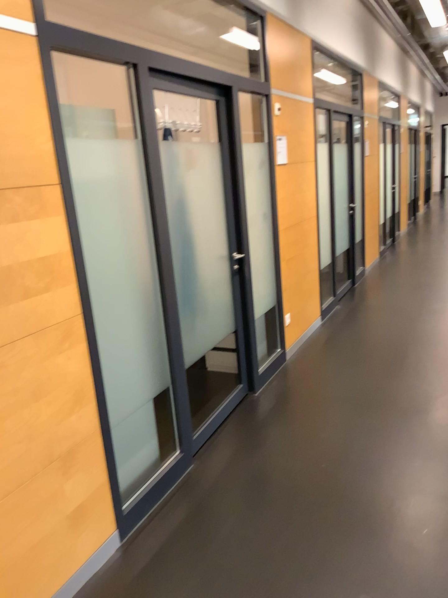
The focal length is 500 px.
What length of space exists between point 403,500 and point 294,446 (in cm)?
69

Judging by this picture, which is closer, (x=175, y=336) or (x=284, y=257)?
(x=175, y=336)

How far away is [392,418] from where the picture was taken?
3.04 m

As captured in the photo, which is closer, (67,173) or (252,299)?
(67,173)

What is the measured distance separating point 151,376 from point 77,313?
2.36ft

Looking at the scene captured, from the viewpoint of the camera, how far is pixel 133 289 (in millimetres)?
2389

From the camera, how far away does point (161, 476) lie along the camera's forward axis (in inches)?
101

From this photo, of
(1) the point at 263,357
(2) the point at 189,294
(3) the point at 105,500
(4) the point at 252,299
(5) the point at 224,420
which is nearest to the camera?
(3) the point at 105,500

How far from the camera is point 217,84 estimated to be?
291 centimetres

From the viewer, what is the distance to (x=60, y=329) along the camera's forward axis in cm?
188

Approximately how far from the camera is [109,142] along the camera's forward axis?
2.20m

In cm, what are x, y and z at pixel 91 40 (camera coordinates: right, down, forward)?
(-52, -100, 196)

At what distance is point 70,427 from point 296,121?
334 centimetres

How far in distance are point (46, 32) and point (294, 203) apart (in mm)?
2834

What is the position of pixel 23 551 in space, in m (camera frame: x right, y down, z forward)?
(-0.70, 0.91, 1.75)

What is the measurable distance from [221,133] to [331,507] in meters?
2.22

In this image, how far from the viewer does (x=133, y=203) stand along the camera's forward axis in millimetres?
2350

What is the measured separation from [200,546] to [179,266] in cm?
139

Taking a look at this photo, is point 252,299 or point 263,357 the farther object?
point 263,357

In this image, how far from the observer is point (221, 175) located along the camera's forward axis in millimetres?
3156

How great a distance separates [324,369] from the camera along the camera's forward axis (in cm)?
390

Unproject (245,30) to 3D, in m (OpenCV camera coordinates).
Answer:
(0.18, -2.18, 4.13)

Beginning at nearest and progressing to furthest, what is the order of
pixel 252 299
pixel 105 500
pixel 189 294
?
pixel 105 500, pixel 189 294, pixel 252 299
